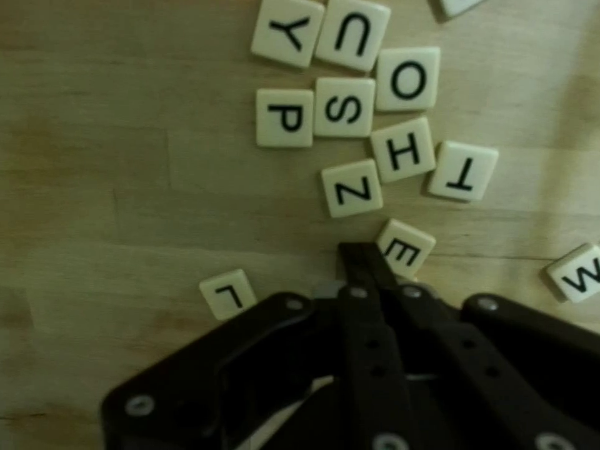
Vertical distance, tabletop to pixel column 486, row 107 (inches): 0.0
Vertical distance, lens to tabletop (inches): 6.1
